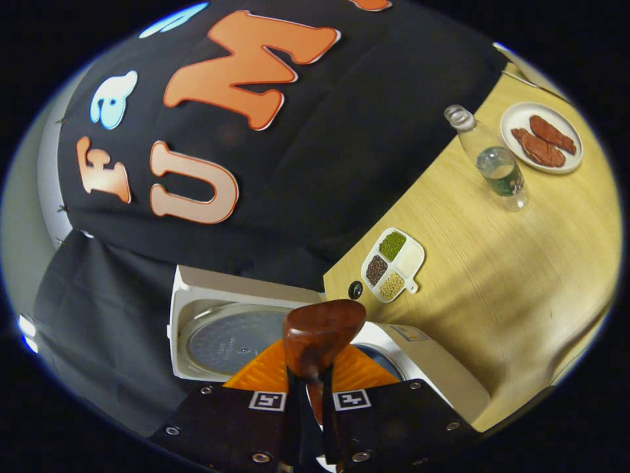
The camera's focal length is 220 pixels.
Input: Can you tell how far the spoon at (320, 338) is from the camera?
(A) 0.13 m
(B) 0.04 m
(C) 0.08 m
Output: (C)
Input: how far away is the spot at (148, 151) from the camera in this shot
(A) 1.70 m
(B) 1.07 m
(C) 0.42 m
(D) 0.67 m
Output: (C)
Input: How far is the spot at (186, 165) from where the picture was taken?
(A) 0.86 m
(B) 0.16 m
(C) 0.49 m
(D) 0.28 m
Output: (C)
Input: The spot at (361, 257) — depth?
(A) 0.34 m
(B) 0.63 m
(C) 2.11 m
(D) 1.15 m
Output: (B)
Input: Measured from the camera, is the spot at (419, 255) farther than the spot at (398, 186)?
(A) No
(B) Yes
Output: (A)
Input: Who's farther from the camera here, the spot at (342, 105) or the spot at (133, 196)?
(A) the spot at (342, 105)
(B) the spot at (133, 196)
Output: (B)
